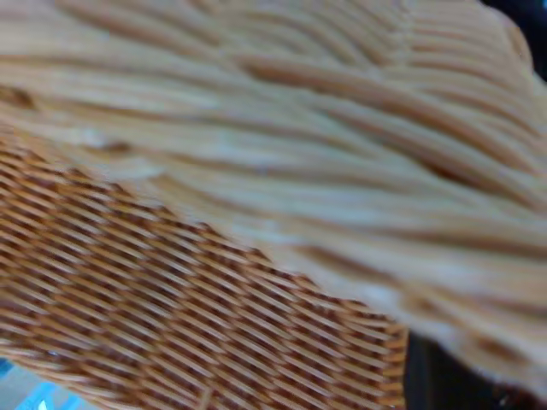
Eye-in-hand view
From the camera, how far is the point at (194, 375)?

~19.8 centimetres

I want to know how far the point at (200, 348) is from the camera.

~20.4 centimetres

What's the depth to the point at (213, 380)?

~19.8 centimetres

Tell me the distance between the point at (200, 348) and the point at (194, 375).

~1.1 centimetres

